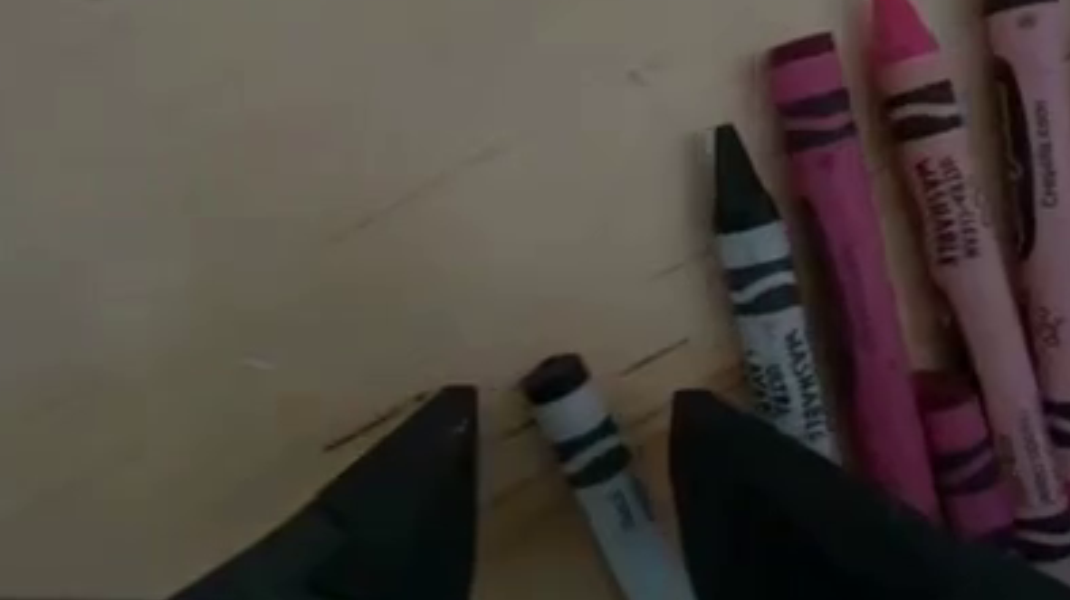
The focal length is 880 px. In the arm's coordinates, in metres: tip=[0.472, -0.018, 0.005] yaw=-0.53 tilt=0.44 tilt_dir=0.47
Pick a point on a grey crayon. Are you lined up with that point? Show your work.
Grey crayon: pixel (609, 517)
Where the gripper would land: (581, 433)
Error right in the picture: about 0.003 m
Error up in the picture: about -0.011 m
Picture right, in the arm's axes = (cos(yaw), sin(yaw)) = (cos(-0.53), sin(-0.53)) = (0.863, -0.506)
Picture up, in the arm's axes = (-sin(yaw), cos(yaw)) = (0.506, 0.863)
Move = error right * picture right + error up * picture up = 0.003 * (0.863, -0.506) + (-0.011) * (0.506, 0.863) = (-0.003, -0.011) m
Target = tip + move = (0.472, -0.018) + (-0.003, -0.011) = (0.469, -0.029) m
Distance to move = sqrt((-0.003)^2 + (-0.011)^2) = 0.011 m
Lined up (within 0.02 m)? 0.011 < 0.02, so yes
